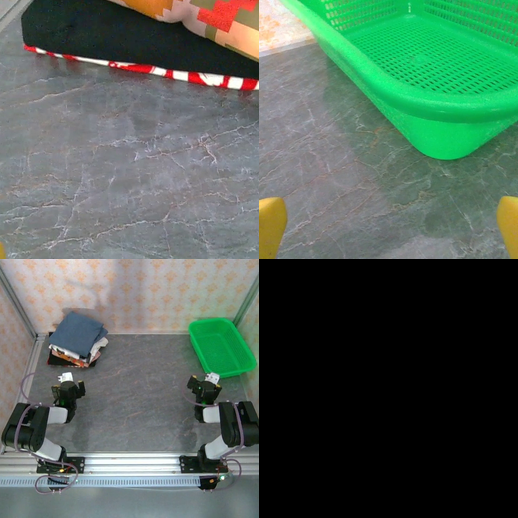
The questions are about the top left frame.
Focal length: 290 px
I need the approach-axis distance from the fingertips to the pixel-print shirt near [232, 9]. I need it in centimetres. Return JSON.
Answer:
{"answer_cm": 10.3}
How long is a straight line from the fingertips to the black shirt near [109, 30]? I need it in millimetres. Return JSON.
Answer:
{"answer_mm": 158}
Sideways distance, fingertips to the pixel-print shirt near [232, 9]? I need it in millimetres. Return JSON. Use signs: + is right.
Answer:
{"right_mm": 47}
